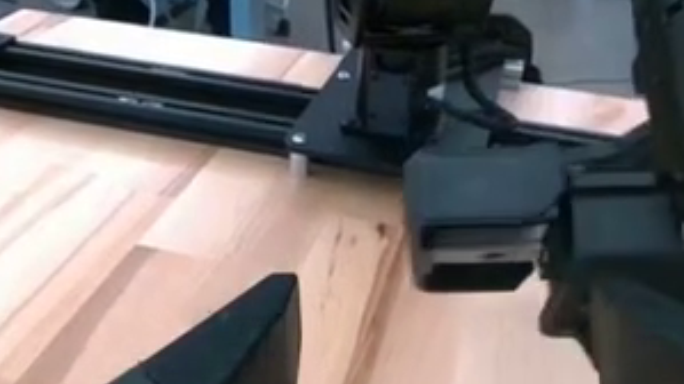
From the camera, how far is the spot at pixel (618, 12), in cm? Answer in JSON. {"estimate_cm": 312.8}
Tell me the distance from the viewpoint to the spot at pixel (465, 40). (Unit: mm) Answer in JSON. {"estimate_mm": 456}
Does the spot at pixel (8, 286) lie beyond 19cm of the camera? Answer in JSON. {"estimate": true}
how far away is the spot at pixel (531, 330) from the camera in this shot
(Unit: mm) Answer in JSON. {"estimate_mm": 365}
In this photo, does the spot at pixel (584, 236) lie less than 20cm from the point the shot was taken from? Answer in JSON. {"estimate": true}
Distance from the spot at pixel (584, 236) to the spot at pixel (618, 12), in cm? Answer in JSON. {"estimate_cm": 329.3}
